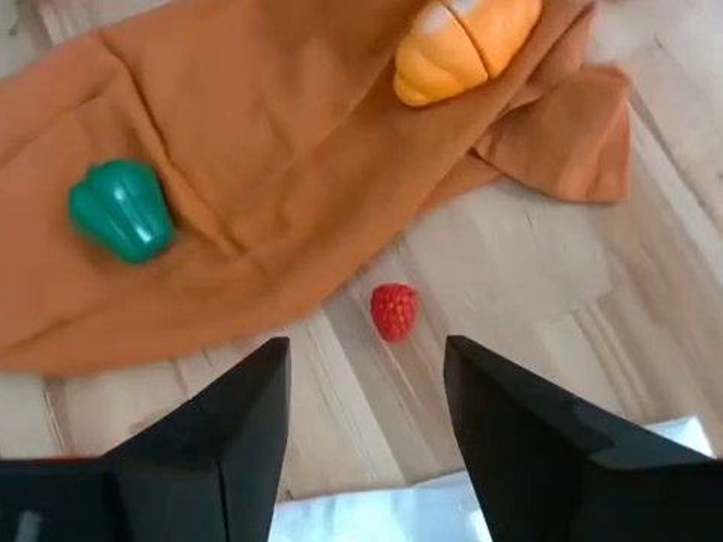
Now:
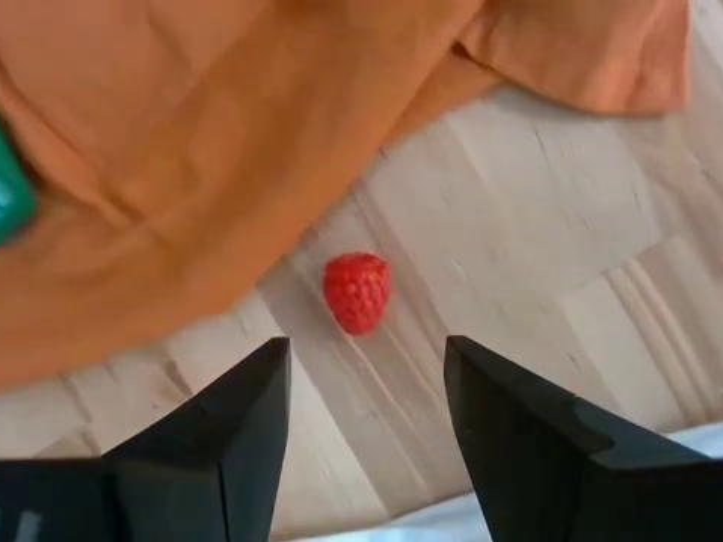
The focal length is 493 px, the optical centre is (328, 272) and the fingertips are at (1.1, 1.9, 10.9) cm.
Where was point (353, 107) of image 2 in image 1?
[400, 186]
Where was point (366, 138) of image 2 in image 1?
[409, 203]
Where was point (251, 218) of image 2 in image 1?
[324, 254]
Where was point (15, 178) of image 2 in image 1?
[164, 218]
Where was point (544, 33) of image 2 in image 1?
[530, 146]
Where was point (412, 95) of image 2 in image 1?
[441, 179]
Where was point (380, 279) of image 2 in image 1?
[410, 301]
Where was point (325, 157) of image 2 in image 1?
[379, 217]
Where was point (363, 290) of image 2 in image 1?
[398, 308]
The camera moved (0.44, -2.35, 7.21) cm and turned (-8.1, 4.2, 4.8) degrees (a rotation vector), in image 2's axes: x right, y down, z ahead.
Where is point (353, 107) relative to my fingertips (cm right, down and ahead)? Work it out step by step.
Same point in image 1: (400, 186)
Lens distortion: small
With the camera's turn undone = (400, 186) rotated by (8.1, -4.2, -4.8) degrees = (355, 108)
Parallax in x = 355 - 353 = 2 px, too small to triangulate
Estimated depth ≈ 15.9 cm
Right of the camera = (x - centre x) · depth / focal length = (353 - 328) · 15.9 / 493 = 0.8 cm
Down from the camera = (y - centre y) · depth / focal length = (107 - 272) · 15.9 / 493 = -5.3 cm
Offset = (right, down, depth) - fingertips = (0.8, -5.3, 15.9) - (1.1, 1.9, 10.9) = (-0.3, -7.2, 5.0) cm
Between the fingers? no
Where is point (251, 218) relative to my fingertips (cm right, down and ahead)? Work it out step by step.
Same point in image 1: (324, 254)
Lens distortion: small
With the camera's turn undone = (324, 254) rotated by (8.1, -4.2, -4.8) degrees = (283, 185)
Parallax in y = 185 - 218 = -33 px
Pixels from centre = 185 - 272 = -87 px
Depth = (focal length · move down - pixels from centre · move ahead) / parallax = (493 · (-2.35) - (-87) · 7.21) / (-33) = (-1158.55 - (-627.27)) / (-33) = -531.28 / (-33) = 16.1 cm
Right of the camera = (x - centre x) · depth / focal length = (251 - 328) · 16.1 / 493 = -2.5 cm
Down from the camera = (y - centre y) · depth / focal length = (218 - 272) · 16.1 / 493 = -1.8 cm
Offset = (right, down, depth) - fingertips = (-2.5, -1.8, 16.1) - (1.1, 1.9, 10.9) = (-3.6, -3.7, 5.2) cm
Between the fingers? no
